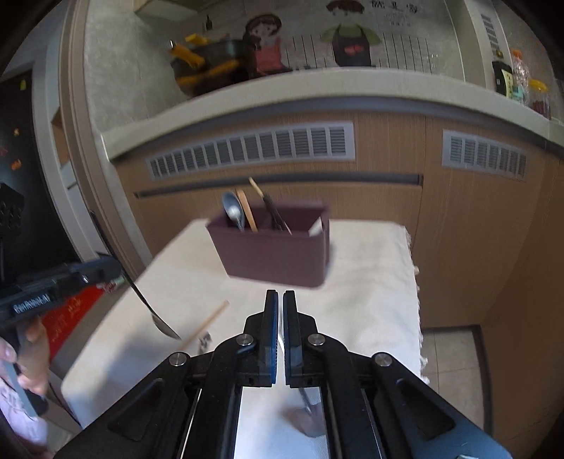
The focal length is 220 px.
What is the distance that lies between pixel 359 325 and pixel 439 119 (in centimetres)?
40.5

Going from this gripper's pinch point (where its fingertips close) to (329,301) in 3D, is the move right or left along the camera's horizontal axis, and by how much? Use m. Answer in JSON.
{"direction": "right", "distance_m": 0.069}

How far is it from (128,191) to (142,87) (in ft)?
1.555

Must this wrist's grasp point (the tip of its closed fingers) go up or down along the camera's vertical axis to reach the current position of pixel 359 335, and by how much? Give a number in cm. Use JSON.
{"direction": "down", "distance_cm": 8.3}

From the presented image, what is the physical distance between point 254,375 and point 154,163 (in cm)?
66.8

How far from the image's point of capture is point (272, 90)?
0.343 m

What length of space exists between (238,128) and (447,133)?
449 millimetres

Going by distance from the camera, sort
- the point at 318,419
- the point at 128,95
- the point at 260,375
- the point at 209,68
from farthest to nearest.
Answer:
1. the point at 128,95
2. the point at 209,68
3. the point at 318,419
4. the point at 260,375

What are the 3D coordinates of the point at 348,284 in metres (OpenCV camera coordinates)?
(0.104, 0.069, 0.321)

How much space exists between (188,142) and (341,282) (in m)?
0.482

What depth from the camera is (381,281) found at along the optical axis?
30.5cm

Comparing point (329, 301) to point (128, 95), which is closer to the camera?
point (329, 301)

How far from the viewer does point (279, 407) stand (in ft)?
0.607

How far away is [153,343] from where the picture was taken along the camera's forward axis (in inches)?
10.64

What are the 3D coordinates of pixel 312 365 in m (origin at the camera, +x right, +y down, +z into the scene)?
(0.012, 0.046, 0.070)

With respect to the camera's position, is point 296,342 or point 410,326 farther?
point 410,326

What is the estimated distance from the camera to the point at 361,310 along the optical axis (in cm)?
27.2

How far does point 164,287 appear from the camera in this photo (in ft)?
1.245

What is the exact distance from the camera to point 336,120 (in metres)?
0.367

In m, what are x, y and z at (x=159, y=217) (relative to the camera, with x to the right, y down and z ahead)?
(-0.422, -0.078, 0.670)

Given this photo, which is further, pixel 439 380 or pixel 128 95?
pixel 128 95

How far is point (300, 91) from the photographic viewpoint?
33.2 cm

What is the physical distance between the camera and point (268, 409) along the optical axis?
185 millimetres

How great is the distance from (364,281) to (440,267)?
331 millimetres

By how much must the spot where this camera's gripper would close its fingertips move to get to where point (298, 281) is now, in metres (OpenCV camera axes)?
(0.026, 0.027, 0.202)

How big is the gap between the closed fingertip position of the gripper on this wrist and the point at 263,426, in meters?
0.167

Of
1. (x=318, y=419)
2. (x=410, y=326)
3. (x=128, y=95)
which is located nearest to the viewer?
(x=318, y=419)
